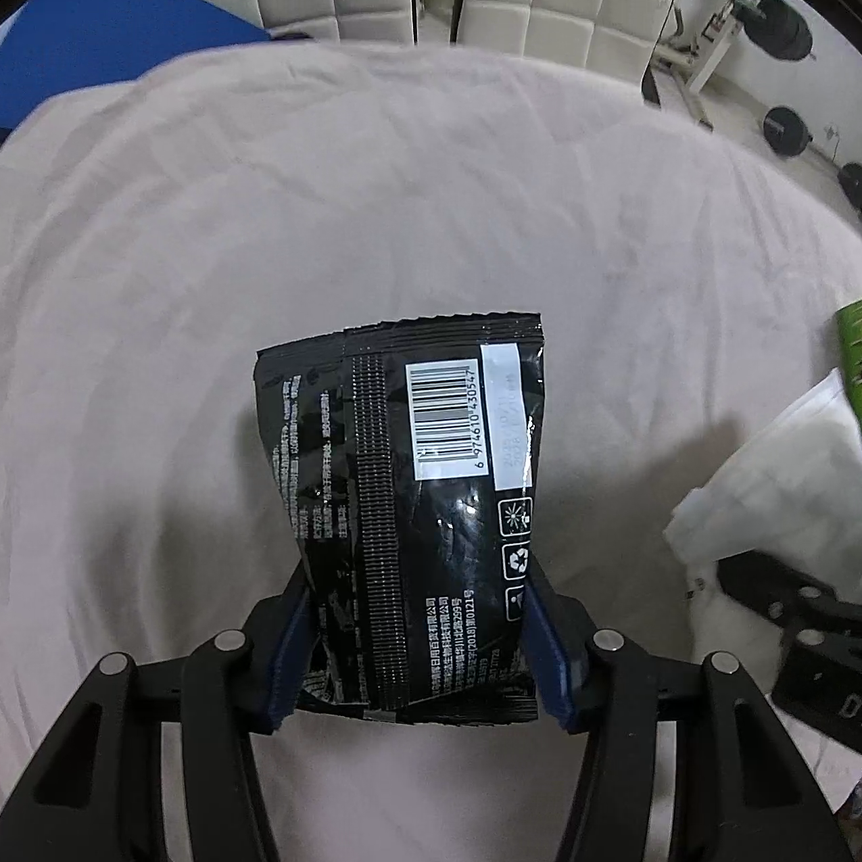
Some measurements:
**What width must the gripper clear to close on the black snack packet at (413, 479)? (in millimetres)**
58 mm

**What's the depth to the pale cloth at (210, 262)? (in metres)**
0.195 m

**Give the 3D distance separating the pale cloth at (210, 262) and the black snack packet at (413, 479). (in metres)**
0.190 m

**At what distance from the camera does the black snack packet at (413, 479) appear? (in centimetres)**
9.2 cm

